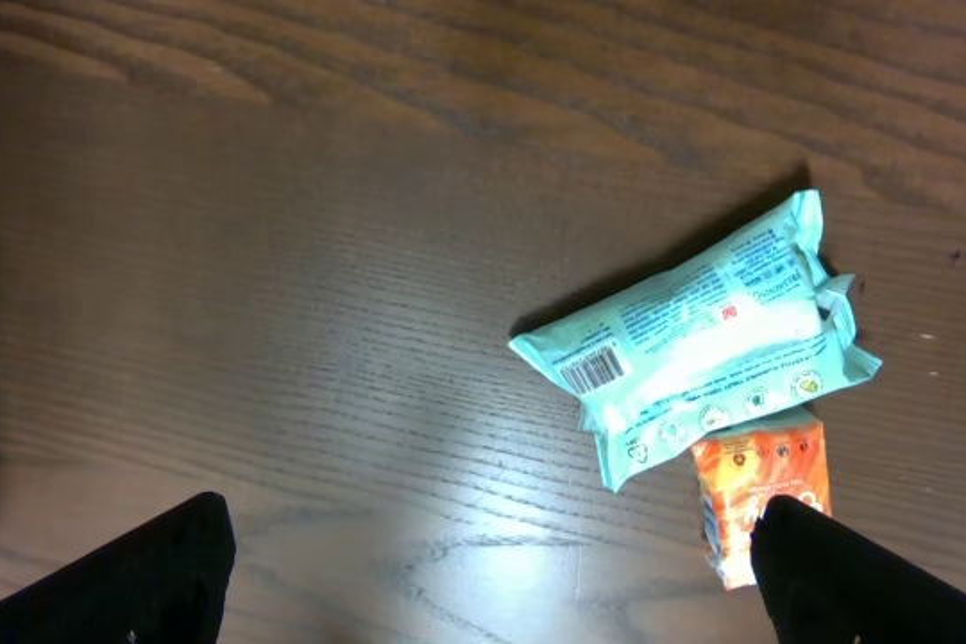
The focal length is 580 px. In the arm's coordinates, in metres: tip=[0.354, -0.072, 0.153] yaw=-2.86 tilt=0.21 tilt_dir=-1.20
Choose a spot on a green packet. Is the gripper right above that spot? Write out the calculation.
Green packet: at (716, 346)
Spot straight below the gripper: (492, 306)
Error right in the image ≈ 0.089 m
Error up in the image ≈ -0.009 m
Image right, in the arm's axes = (cos(yaw), sin(yaw)) = (cos(-2.86), sin(-2.86)) = (-0.961, -0.278)
Image up, in the arm's axes = (-sin(yaw), cos(yaw)) = (0.278, -0.961)
Move = error right × image right + error up × image up = 0.089 × (-0.961, -0.278) + (-0.009) × (0.278, -0.961) = (-0.088, -0.016) m
Goal = tip + move = (0.354, -0.072) + (-0.088, -0.016) = (0.266, -0.088) m
Distance to move = √((-0.088)² + (-0.016)²) = 0.089 m
Lined up (within 0.02 m)? 0.089 ≥ 0.02, so no
